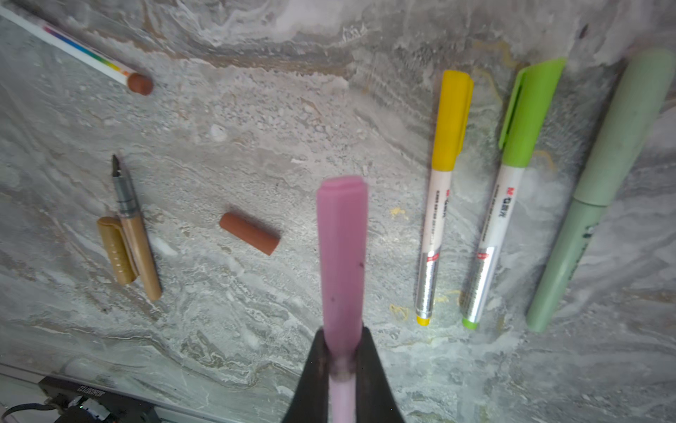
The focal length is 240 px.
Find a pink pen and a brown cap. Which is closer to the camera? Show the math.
Pink pen: at (341, 192), depth ≈ 5.4 cm
Brown cap: at (233, 224), depth ≈ 16.2 cm
Depths: 5.4 < 16.2
Closer to the camera: pink pen
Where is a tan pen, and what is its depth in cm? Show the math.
Location: (130, 213)
Edges: (113, 155), (154, 300)
Span in pixels = √((154 − 113)² + (300 − 155)²) = 151 px
True span ≈ 12.1 cm
Depth = focal length × true span ÷ span in pixels = 240 × 12.1 ÷ 151 = 19.2 cm
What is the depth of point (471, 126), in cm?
11.9
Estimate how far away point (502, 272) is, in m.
0.14
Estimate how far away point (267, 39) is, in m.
0.12
